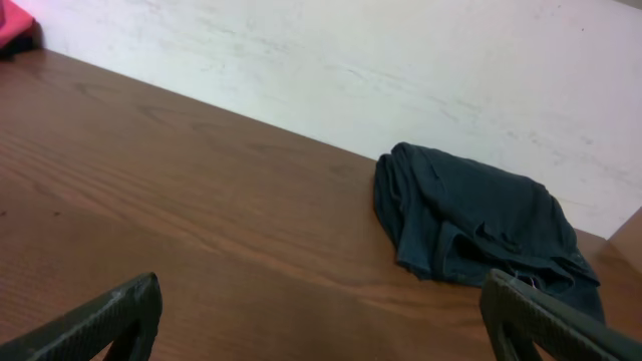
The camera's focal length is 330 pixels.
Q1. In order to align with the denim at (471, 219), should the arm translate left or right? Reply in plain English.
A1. I'm going with right.

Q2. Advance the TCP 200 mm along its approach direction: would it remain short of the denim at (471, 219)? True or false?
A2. true

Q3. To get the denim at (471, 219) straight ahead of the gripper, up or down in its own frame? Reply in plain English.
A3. Go down.

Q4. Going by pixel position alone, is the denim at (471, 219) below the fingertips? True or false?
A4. False.

